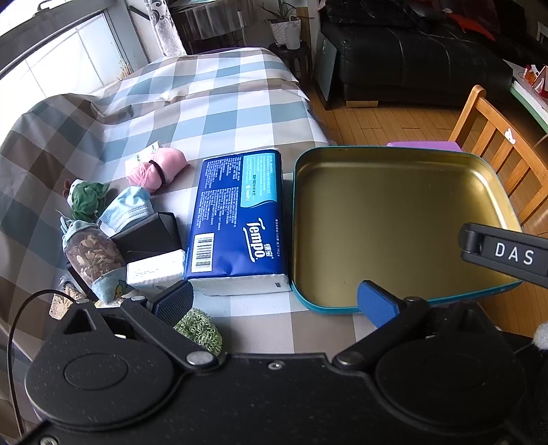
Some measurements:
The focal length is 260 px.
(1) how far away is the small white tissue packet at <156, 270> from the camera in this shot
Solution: 23.0 centimeters.
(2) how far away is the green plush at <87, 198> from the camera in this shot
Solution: 31.9 centimeters.
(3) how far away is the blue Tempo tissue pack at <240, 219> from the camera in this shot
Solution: 23.6 centimeters.
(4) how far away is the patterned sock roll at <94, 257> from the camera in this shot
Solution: 22.2 centimeters.
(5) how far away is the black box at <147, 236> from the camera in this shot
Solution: 26.2 centimeters.
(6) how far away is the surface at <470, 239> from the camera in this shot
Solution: 9.1 centimeters.
